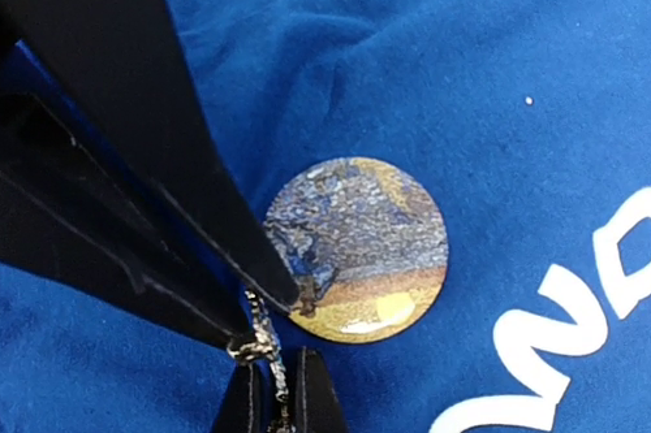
Q: Down or up: in the picture, where is the big white letters compared with the brooch?
A: down
Q: Which way — left or right — should the gripper slide to line up with the brooch?
A: right
Q: left or right: which way must the big white letters be moved to line up with the gripper?
A: left
